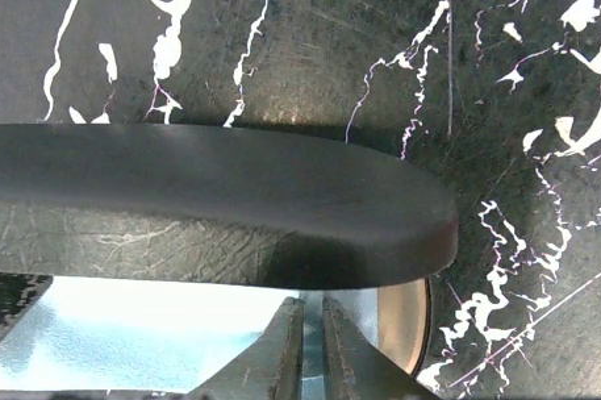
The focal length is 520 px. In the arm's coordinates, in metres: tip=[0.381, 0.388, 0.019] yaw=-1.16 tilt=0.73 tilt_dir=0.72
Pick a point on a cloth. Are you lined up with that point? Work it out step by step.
Cloth: pixel (115, 328)
Going straight down, the gripper lands at: (317, 308)
Offset right in the picture: about -0.062 m
Offset up in the picture: about -0.008 m
Picture right, in the arm's axes = (cos(yaw), sin(yaw)) = (cos(-1.16), sin(-1.16)) = (0.399, -0.917)
Picture up, in the arm's axes = (-sin(yaw), cos(yaw)) = (0.917, 0.399)
Move = offset right * picture right + offset up * picture up = -0.062 * (0.399, -0.917) + (-0.008) * (0.917, 0.399) = (-0.032, 0.054) m
Target = tip + move = (0.381, 0.388) + (-0.032, 0.054) = (0.349, 0.442) m
Length of the move = sqrt((-0.032)^2 + 0.054^2) = 0.063 m
Lined up (within 0.02 m)? 0.063 >= 0.02, so no
